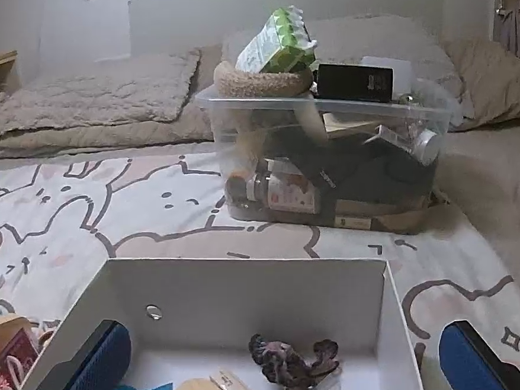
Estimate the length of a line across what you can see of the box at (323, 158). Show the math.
True span ≈ 33.1 cm
Edges: (219, 156), (436, 162)
Span in pixels = √((436 - 219)² + (162 - 156)²) = 217 px
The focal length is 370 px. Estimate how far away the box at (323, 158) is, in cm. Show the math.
Distance from the camera = focal length × true span / span in pixels = 370 × 33.1 / 217 = 56.4 cm
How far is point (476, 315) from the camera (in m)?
0.380
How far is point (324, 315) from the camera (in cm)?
33.2
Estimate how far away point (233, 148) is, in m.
0.554
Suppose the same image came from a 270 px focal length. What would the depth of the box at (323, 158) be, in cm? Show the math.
Distance from the camera = focal length × true span / span in pixels = 270 × 33.1 / 217 = 41.2 cm
